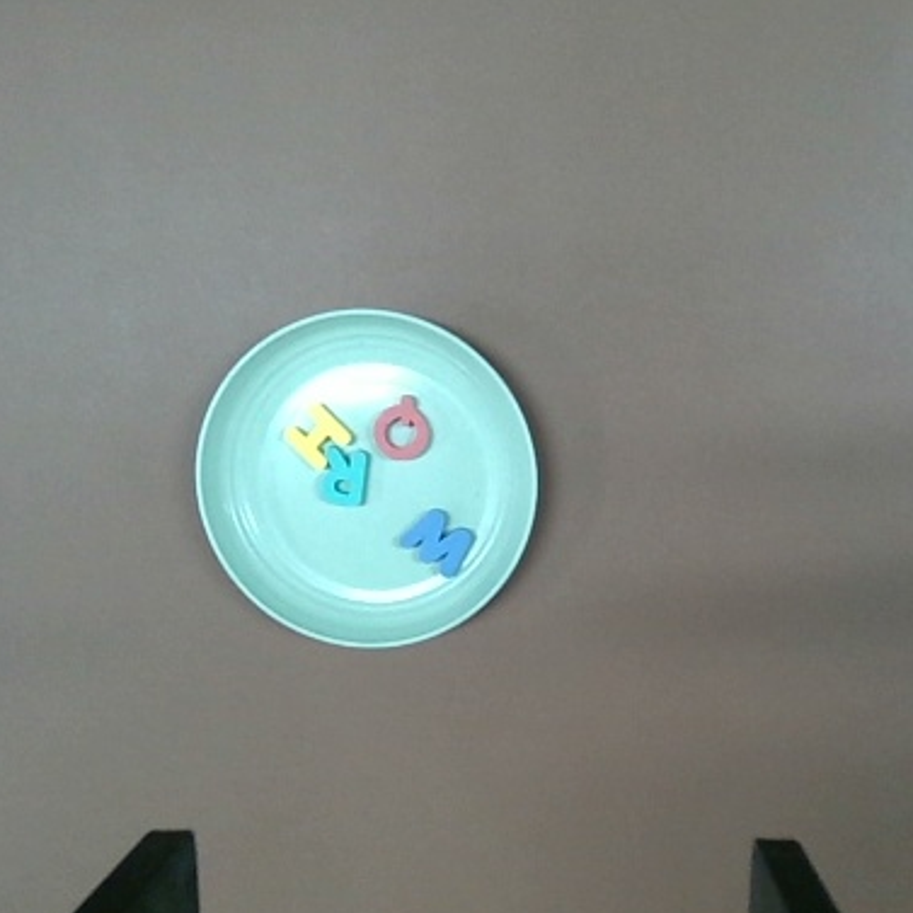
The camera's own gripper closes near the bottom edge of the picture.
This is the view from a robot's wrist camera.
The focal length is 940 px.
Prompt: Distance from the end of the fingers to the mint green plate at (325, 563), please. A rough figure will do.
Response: 43 cm

